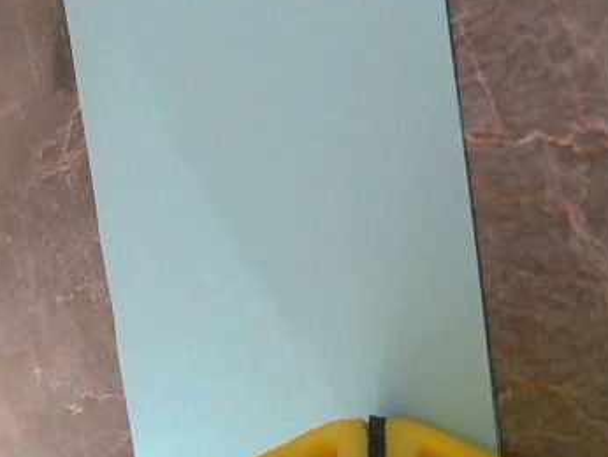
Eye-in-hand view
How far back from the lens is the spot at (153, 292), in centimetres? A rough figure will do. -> ~14 centimetres
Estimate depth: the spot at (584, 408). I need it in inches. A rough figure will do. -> ~3 inches
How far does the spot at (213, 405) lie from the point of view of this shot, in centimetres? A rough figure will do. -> ~13 centimetres
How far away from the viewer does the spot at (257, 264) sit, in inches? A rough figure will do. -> ~4 inches
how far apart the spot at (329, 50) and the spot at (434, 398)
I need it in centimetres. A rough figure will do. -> ~5 centimetres
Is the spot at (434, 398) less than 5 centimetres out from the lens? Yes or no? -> no
